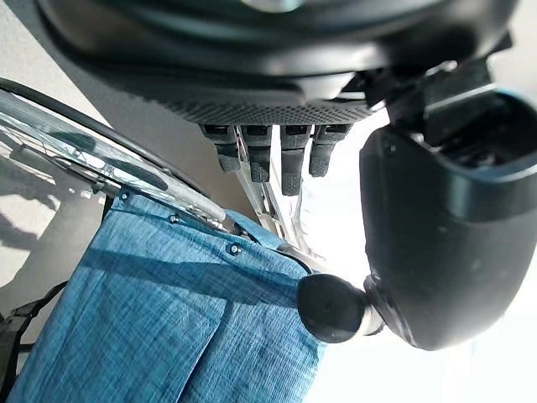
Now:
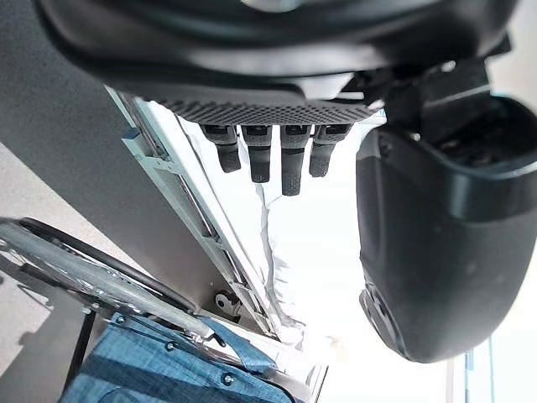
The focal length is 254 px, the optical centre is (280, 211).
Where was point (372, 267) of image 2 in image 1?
on the gripper
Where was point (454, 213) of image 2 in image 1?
on the gripper
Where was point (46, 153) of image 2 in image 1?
hidden
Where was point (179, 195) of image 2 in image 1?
hidden
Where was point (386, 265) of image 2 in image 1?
on the gripper
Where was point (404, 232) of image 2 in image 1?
on the gripper
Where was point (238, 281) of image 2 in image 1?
[266, 209]
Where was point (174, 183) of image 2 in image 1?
hidden
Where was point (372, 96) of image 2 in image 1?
on the gripper
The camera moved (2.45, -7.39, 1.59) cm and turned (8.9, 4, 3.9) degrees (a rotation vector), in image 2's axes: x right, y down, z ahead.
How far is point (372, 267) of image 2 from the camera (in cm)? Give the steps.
In image 1: it moves with the camera, so can't triangulate
Estimated depth ≈ 7.5 cm
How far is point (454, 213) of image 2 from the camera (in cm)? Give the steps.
In image 1: it moves with the camera, so can't triangulate
Estimated depth ≈ 4.9 cm
